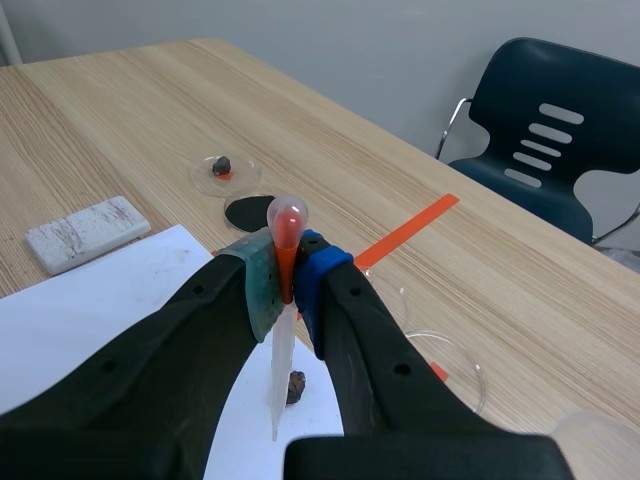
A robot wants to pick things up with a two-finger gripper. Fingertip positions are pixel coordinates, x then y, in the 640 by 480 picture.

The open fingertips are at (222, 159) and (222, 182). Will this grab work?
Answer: Yes

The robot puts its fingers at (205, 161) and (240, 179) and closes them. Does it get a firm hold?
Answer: Yes

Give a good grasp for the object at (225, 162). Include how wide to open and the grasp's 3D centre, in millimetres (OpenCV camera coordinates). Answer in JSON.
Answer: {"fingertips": [[210, 166], [233, 176]], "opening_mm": 37, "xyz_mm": [-137, -87, 513]}

